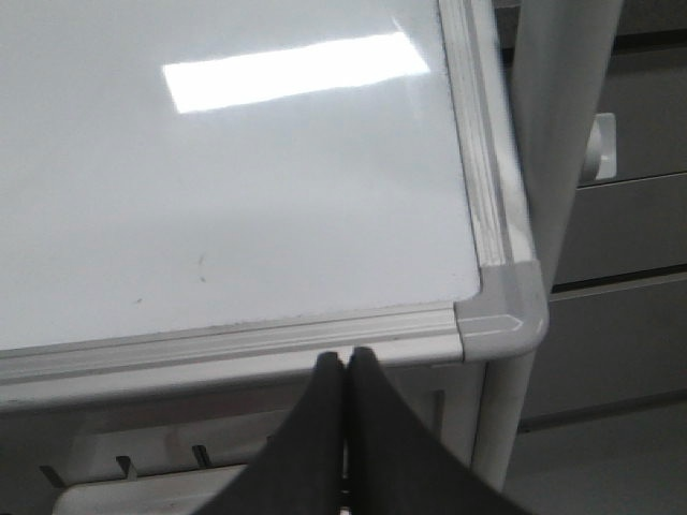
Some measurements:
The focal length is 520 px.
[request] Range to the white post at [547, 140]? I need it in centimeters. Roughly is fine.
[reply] 18 centimeters.
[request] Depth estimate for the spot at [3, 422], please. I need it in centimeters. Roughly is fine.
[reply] 18 centimeters.
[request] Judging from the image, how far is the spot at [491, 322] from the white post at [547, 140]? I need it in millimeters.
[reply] 65 millimeters.
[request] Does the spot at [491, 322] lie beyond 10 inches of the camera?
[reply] Nope.
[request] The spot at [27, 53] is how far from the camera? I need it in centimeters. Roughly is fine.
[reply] 20 centimeters.
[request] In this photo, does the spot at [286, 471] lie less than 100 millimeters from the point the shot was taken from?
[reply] Yep.
